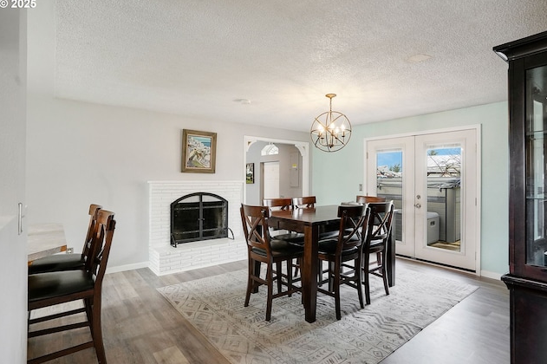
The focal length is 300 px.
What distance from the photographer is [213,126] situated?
511cm

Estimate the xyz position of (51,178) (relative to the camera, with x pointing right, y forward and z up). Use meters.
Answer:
(-2.81, 3.77, 0.05)

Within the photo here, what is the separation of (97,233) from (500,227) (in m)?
4.71

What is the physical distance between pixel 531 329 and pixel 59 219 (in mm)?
4684

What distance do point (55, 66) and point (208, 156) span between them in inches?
98.6

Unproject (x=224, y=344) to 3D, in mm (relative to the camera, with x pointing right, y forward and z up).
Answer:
(-384, 2350, -1283)

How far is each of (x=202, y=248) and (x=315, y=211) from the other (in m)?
1.91

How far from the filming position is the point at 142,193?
174 inches

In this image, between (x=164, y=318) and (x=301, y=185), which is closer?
(x=164, y=318)

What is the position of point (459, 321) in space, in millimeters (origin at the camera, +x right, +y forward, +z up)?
(1745, 2783, -1303)

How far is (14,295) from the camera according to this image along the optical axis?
1.22m

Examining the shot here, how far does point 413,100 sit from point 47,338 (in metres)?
4.59

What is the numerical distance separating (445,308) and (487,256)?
1.64m

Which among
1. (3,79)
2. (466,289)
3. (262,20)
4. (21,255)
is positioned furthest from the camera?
(466,289)

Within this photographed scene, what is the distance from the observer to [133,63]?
2.69 meters

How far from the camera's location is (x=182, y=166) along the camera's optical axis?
4.74 meters

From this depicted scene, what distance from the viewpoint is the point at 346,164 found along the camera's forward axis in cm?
589

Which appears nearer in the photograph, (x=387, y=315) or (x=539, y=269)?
(x=539, y=269)

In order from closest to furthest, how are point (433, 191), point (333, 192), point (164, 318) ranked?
point (164, 318) < point (433, 191) < point (333, 192)

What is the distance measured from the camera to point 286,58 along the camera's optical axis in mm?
2542

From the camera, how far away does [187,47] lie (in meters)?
2.36

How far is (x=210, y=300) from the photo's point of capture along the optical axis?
321 cm

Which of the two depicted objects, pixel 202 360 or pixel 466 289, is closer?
pixel 202 360
